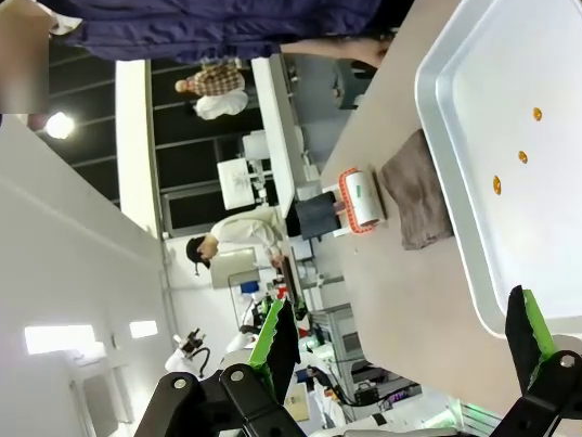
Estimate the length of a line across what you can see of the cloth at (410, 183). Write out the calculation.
Physical size ≈ 16.1 cm
Edge pixels: (400, 150), (431, 244)
Size in the image = √((431 − 400)² + (244 − 150)²) = 99 px
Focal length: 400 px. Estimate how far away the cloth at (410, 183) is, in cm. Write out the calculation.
Distance from the camera = focal length × physical size / size in the image = 400 × 16.1 / 99 = 65.1 cm
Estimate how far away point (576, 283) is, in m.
0.313
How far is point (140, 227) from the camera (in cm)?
505.7
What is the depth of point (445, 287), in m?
0.574
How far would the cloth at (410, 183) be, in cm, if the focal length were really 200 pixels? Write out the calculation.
Distance from the camera = focal length × physical size / size in the image = 200 × 16.1 / 99 = 32.5 cm
